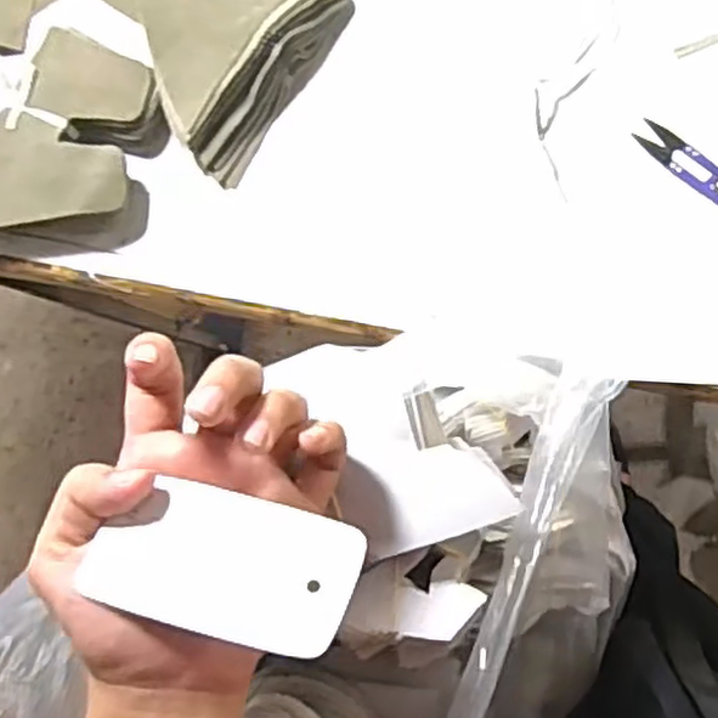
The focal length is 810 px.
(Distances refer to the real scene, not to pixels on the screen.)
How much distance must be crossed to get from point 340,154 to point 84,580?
348 mm

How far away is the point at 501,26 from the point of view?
0.569 meters

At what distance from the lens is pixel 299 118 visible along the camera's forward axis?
58.8 centimetres

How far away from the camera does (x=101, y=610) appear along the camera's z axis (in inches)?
13.25

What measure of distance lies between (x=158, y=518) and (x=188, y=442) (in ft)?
0.107

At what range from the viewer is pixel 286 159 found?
592 mm

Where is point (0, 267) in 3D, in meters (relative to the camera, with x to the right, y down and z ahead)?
(-0.238, -0.065, 0.627)

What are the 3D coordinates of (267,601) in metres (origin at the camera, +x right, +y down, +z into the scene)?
(-0.031, 0.092, 0.326)

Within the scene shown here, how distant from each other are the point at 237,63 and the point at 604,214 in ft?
0.868

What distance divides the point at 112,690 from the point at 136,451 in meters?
0.094

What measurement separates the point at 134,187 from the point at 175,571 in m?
0.341

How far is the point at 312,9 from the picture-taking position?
564 millimetres

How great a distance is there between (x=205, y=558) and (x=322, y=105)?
35.9cm

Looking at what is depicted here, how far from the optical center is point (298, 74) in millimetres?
586

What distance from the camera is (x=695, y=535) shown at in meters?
1.260

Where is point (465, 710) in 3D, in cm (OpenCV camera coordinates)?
(5.2, 16.0, 37.2)

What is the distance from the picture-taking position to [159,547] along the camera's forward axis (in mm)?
344

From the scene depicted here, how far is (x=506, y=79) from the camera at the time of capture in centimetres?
56.1
